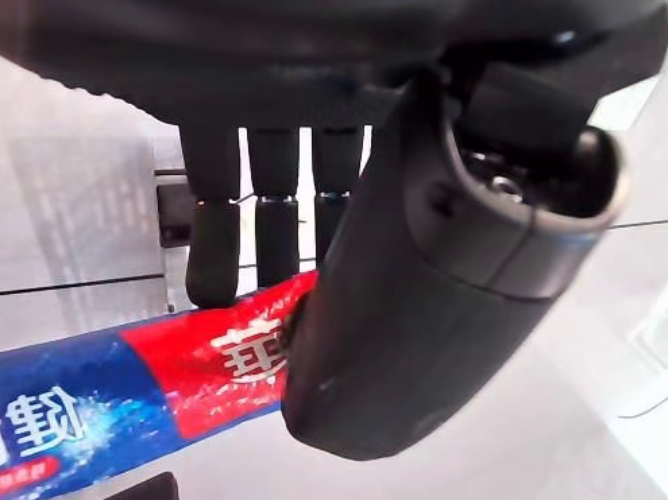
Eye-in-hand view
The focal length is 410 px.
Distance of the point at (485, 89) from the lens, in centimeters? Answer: 4.8 centimeters
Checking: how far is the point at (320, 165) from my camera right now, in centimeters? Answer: 14.3 centimeters
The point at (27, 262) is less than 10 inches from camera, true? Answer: no
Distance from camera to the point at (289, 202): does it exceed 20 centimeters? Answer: no
